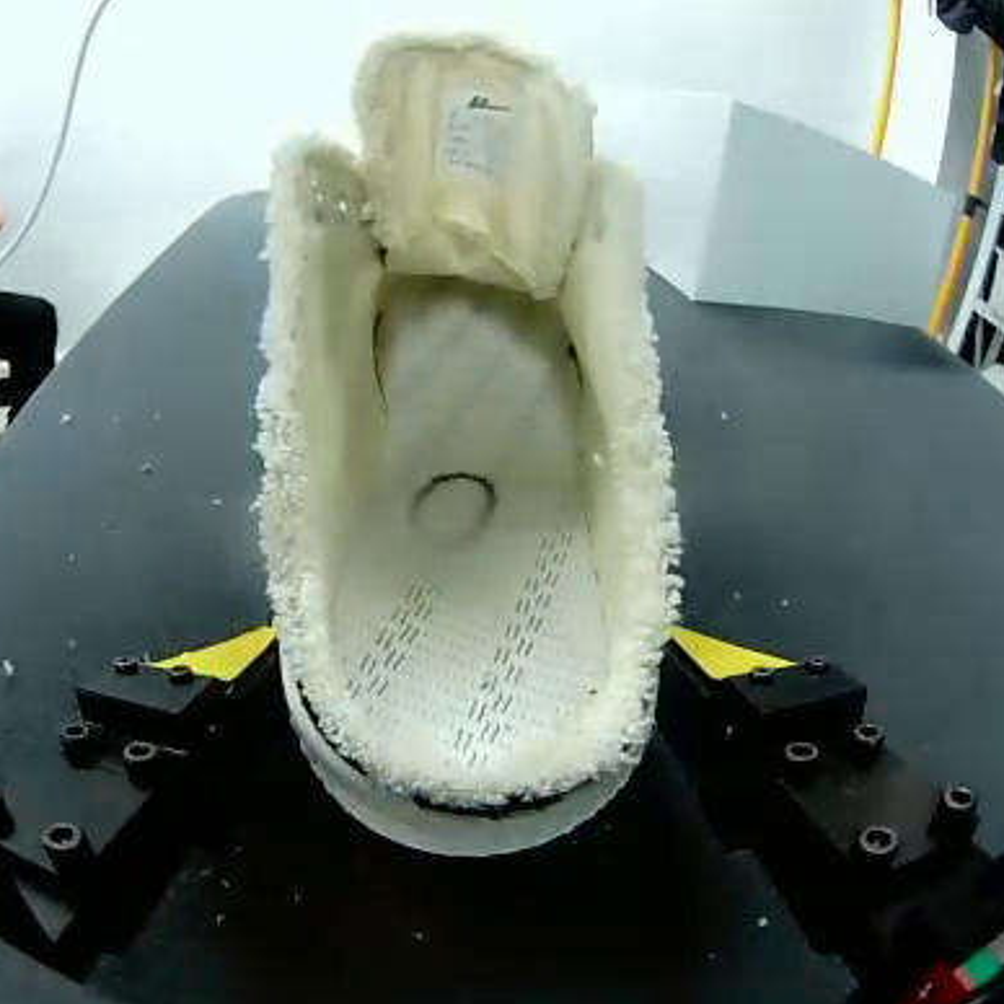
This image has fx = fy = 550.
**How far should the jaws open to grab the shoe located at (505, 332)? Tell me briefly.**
Something like 2.9 in.

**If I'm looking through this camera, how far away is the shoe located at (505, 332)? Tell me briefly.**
Around 6.1 in.

